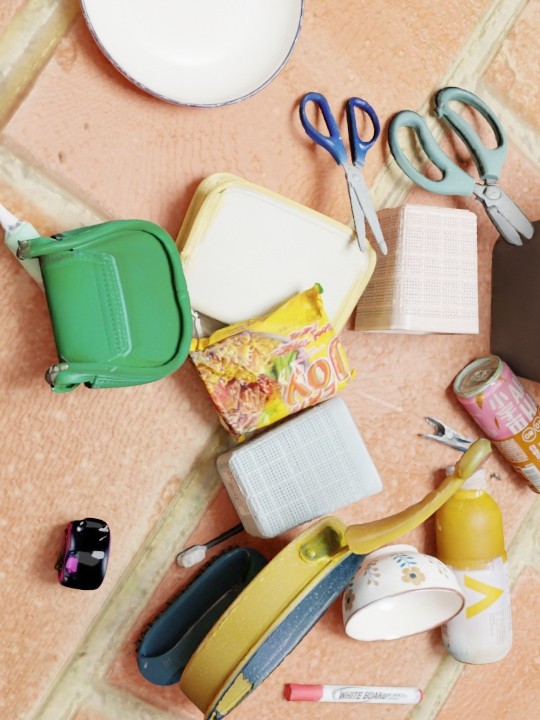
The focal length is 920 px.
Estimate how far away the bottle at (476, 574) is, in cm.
89.1
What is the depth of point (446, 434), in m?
0.89
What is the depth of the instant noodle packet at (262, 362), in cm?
77.8
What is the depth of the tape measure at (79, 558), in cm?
75.3
